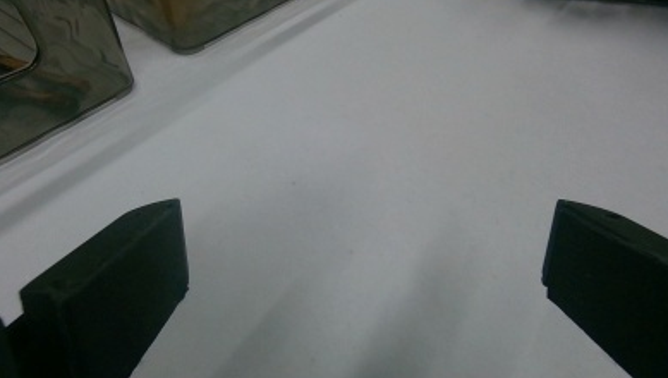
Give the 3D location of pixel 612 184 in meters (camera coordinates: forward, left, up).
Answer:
(0.185, -0.138, 0.002)

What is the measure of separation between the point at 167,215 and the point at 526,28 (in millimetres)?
290

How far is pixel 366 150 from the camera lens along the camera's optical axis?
180 mm

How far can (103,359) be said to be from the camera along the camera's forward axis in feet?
0.196

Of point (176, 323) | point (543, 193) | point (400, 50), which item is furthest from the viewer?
point (400, 50)

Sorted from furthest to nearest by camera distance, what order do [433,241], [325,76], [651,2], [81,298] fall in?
[651,2] → [325,76] → [433,241] → [81,298]

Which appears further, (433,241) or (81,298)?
(433,241)

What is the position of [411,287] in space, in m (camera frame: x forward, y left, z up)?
(0.140, -0.029, -0.037)

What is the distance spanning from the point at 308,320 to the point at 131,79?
147 mm

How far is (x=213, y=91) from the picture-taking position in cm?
19.3

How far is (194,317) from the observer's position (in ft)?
0.409

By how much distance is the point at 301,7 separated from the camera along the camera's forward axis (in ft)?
0.836

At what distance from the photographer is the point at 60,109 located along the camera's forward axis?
16.0cm

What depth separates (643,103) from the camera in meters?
0.230

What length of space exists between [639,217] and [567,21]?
186mm

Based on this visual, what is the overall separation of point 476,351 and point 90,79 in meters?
0.194

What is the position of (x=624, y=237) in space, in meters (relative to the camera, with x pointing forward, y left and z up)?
(0.069, -0.054, -0.009)

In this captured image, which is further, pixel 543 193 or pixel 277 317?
pixel 543 193

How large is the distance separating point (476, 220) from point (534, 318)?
4.4 centimetres

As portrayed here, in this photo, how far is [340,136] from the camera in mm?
184

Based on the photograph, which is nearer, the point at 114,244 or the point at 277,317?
the point at 114,244

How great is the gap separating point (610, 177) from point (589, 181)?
0.013 meters

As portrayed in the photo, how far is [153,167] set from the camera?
0.160 meters
